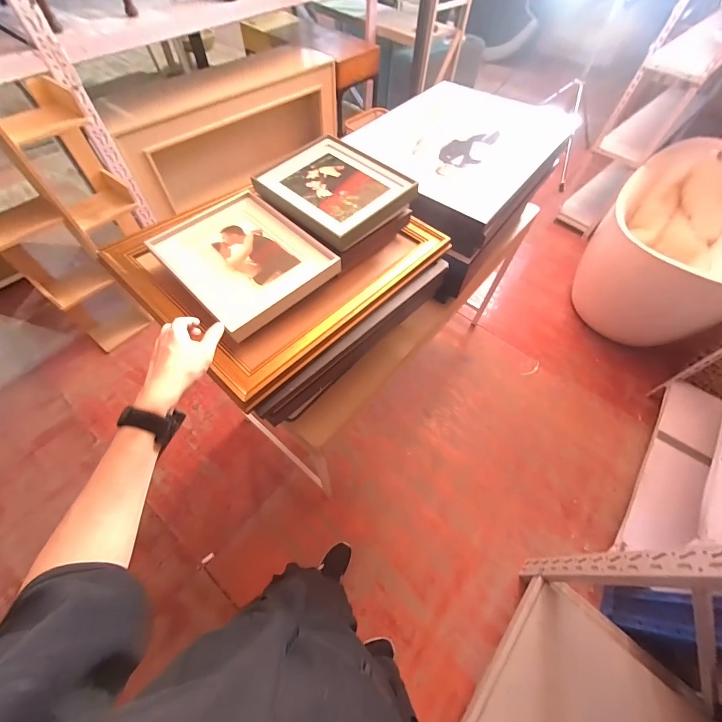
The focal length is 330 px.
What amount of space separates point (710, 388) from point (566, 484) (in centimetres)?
76.7

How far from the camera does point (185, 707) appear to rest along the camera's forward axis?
194mm

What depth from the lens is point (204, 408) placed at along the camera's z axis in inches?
67.30

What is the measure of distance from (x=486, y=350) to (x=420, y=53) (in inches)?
78.45

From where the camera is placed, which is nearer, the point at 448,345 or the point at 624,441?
the point at 624,441

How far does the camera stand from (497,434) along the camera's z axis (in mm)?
1596

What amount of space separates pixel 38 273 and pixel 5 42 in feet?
3.100

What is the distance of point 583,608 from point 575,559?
0.299 metres

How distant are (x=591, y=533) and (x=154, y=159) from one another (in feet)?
9.017

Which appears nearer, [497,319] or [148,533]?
[148,533]

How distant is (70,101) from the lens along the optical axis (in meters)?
1.357

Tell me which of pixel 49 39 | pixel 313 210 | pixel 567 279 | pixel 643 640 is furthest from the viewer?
pixel 567 279

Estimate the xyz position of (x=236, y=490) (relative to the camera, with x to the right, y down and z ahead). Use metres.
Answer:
(-0.558, 0.579, 1.476)

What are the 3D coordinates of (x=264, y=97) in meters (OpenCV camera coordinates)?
(-0.601, -1.648, 2.059)

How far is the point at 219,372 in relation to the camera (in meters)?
0.524

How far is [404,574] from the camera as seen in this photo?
1.284m

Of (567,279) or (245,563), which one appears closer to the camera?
(245,563)

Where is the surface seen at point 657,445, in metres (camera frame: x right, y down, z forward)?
(1.203, 0.341, 1.336)

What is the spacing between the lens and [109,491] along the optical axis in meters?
0.343

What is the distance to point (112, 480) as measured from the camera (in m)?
0.350

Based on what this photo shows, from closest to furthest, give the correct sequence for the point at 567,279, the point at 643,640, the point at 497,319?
the point at 643,640 → the point at 497,319 → the point at 567,279

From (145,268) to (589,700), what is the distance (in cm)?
161.1

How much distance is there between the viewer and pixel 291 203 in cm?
67.9
